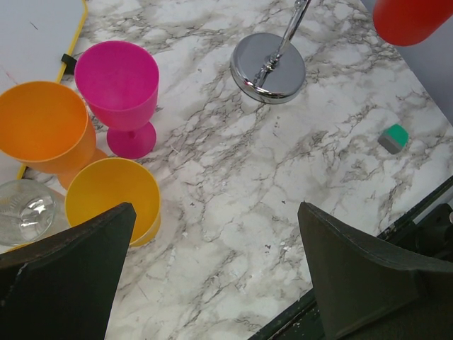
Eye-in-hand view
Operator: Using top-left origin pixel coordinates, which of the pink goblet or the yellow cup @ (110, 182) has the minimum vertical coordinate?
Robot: the pink goblet
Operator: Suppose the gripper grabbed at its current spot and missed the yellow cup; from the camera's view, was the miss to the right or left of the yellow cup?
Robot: right
